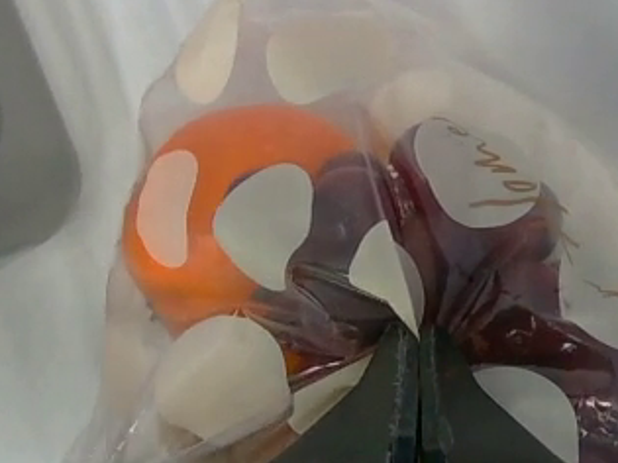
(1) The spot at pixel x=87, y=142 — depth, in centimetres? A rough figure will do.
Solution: 30
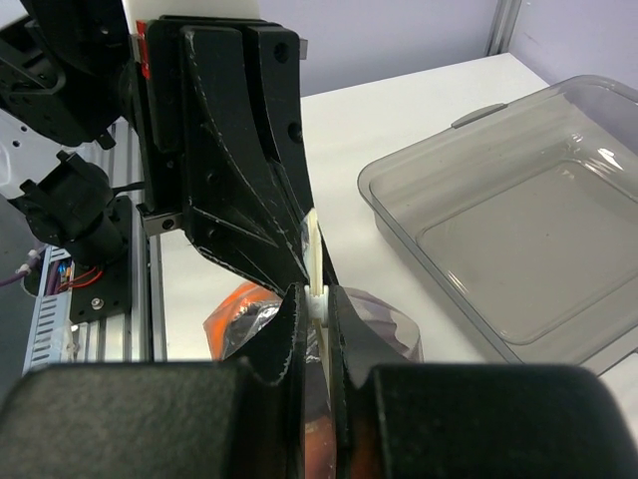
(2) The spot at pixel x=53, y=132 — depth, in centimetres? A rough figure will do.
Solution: 26
